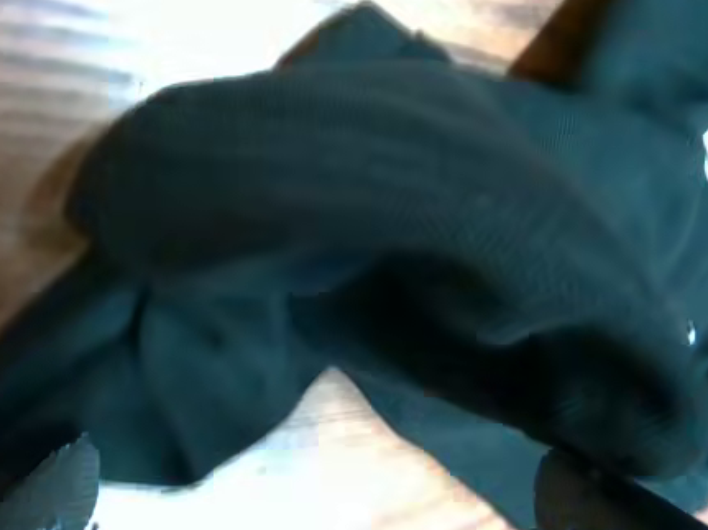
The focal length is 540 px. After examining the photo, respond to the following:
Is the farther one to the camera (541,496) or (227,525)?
(227,525)

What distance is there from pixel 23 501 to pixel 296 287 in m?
0.072

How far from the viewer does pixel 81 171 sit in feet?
0.379

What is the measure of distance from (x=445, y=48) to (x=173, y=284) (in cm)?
9.9

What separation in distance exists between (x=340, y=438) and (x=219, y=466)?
0.043 metres

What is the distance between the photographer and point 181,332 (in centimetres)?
12.6

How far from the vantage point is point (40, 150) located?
11.2cm

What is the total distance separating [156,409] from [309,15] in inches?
4.09

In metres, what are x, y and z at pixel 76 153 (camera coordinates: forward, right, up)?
(0.116, -0.062, 0.025)

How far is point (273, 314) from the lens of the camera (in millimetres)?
134

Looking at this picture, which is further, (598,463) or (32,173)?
(32,173)

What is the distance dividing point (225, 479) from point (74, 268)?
7.5cm

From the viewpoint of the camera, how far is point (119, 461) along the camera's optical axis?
12.3cm

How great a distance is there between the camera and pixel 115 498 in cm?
13.7

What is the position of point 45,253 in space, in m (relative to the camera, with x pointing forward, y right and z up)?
(0.117, -0.070, 0.003)

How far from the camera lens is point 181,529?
5.83 inches

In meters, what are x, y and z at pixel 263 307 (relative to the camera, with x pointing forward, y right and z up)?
(0.133, -0.023, -0.011)

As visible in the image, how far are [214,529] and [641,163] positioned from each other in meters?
0.164

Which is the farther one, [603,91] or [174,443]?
[603,91]

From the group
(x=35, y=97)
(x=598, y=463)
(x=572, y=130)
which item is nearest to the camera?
(x=598, y=463)

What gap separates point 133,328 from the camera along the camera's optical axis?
12.2cm

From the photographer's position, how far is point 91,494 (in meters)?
0.091

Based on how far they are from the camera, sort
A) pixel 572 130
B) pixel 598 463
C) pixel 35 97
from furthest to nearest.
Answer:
pixel 572 130
pixel 35 97
pixel 598 463
